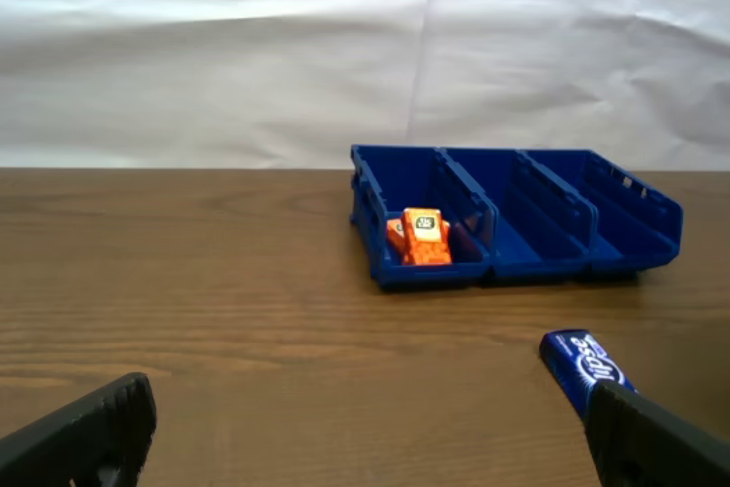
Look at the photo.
Width-wise, the orange box seen at (427, 237) comes in at 3.9 centimeters.
